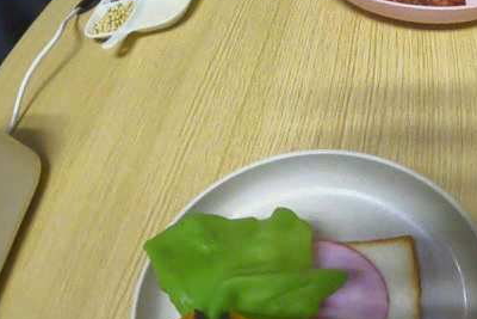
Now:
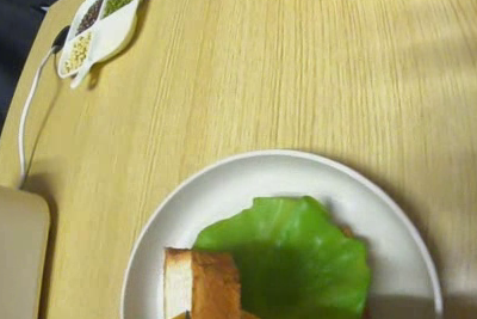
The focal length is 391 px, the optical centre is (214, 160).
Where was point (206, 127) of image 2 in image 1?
[260, 120]
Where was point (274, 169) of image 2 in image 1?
[347, 170]
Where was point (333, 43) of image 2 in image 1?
[405, 73]
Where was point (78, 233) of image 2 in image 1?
[69, 202]
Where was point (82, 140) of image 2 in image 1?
[97, 105]
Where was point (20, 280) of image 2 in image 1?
out of view
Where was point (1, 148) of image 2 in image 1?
out of view
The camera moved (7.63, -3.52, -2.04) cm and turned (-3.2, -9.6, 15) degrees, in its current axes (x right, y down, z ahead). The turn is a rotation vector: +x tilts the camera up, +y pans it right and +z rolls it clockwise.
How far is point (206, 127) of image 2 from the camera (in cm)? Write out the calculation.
Same point in image 1: (260, 120)
Lens distortion: too large to triangulate
Depth by eye ≈ 30.2 cm
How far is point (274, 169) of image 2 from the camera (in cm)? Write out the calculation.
Same point in image 1: (347, 170)
Lens distortion: too large to triangulate
Depth by eye ≈ 22.5 cm
